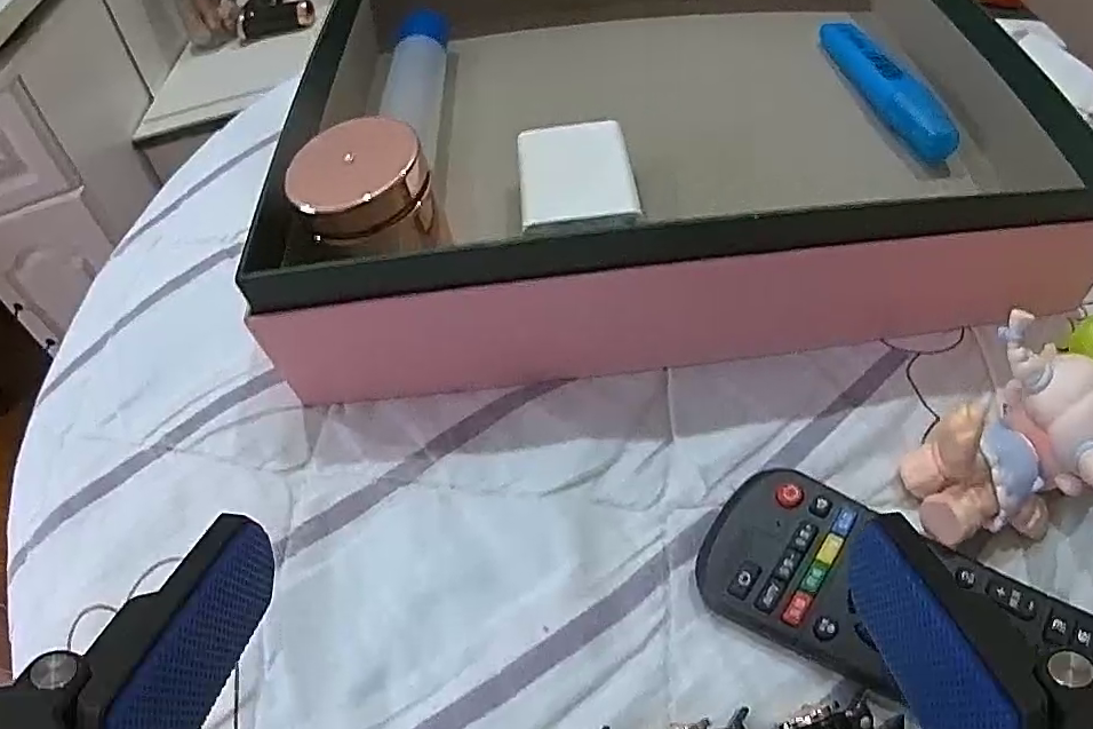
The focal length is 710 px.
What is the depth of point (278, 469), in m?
0.202
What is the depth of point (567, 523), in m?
0.186
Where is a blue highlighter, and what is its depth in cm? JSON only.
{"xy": [887, 103], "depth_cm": 26.5}
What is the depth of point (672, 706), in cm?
15.2
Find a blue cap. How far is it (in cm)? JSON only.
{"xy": [423, 28], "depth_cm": 31.1}
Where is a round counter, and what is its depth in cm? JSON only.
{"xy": [367, 481], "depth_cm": 19.9}
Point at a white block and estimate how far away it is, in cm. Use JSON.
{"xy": [579, 174], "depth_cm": 23.6}
